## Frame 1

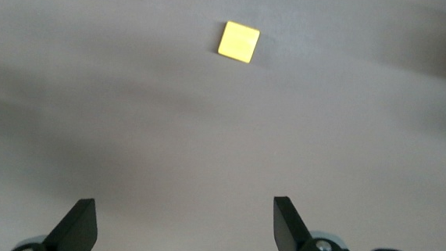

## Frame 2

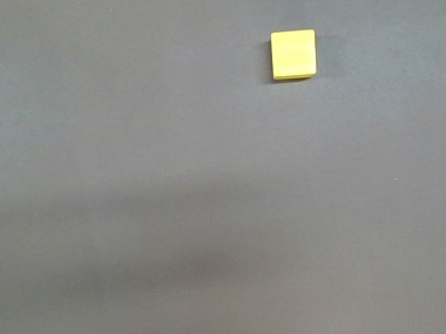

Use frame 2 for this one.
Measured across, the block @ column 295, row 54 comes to 52 mm.
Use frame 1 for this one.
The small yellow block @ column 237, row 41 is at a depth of 443 mm.
